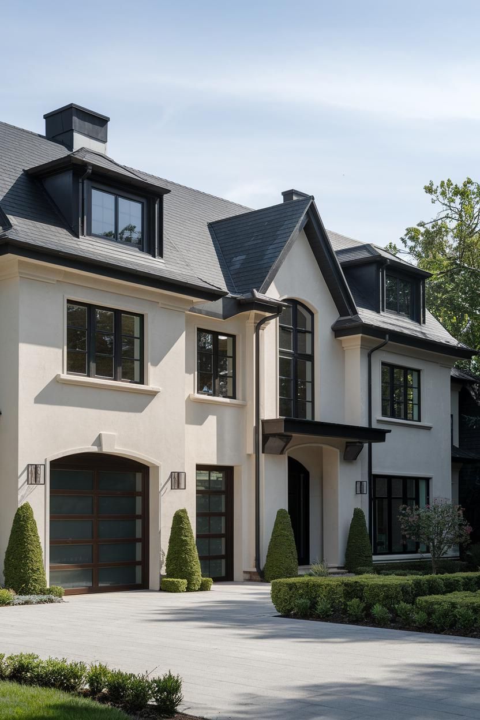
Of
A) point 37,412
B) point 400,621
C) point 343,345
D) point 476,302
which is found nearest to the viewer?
point 400,621

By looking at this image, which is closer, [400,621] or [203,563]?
[400,621]

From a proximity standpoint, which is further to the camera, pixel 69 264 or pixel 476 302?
pixel 476 302

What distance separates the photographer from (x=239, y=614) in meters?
14.1

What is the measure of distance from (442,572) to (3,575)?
12.9 metres

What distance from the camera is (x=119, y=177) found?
18.6 meters

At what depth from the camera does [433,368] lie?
28.3m

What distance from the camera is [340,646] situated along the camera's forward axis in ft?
34.6

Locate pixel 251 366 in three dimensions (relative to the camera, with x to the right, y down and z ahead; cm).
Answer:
(29, 15, 2170)

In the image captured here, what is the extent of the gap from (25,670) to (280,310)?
14.9 metres

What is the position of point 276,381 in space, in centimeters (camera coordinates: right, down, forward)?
(92, 54, 2223)

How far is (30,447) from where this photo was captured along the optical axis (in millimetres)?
16281

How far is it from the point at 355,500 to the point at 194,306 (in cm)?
772

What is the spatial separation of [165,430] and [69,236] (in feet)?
15.0

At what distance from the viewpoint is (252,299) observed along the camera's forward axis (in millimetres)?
21156

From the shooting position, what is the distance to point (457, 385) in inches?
1297

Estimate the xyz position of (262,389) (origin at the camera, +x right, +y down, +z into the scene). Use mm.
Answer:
(558, 714, 21734)

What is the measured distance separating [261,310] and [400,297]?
796 cm

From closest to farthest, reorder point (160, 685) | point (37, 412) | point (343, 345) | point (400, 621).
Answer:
point (160, 685) → point (400, 621) → point (37, 412) → point (343, 345)

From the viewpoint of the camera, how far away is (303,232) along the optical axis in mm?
23766

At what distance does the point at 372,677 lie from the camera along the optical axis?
860 cm

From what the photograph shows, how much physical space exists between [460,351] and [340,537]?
332 inches
